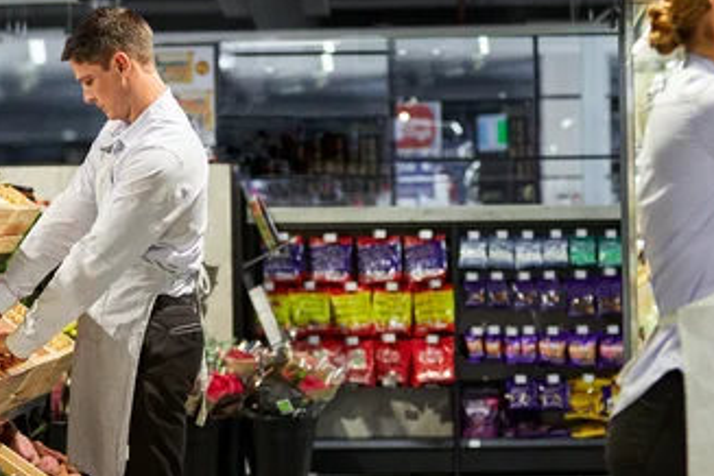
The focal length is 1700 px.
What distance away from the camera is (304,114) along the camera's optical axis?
15.1 metres

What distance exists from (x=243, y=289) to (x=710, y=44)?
20.9ft

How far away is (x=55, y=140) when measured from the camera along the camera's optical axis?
1747cm

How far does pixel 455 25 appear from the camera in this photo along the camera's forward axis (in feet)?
49.9

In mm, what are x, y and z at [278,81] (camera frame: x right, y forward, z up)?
(-698, 15150, 1387)

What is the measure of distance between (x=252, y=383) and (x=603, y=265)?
2.71 metres

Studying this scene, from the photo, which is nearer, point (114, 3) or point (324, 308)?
point (324, 308)

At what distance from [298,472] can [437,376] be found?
1.81 m

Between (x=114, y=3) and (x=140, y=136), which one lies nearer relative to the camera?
(x=140, y=136)

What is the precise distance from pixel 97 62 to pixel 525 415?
18.2 feet

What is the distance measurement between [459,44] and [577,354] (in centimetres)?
617

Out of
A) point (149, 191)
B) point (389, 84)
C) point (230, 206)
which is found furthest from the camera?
point (389, 84)

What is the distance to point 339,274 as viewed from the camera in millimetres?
9978

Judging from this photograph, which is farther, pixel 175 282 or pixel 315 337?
pixel 315 337

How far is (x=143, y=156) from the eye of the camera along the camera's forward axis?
4.74 m

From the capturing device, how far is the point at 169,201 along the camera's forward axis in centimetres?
476

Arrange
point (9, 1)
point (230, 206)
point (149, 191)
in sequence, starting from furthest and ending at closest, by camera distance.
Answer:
point (9, 1) → point (230, 206) → point (149, 191)

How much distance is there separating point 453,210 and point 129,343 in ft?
17.5

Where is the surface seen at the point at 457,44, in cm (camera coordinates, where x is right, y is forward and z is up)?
(91, 1548, 176)

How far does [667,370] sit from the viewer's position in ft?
9.19

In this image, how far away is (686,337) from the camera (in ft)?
9.12

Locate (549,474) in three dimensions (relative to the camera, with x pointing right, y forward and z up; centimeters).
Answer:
(111, 979, -136)

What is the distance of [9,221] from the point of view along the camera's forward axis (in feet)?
17.2
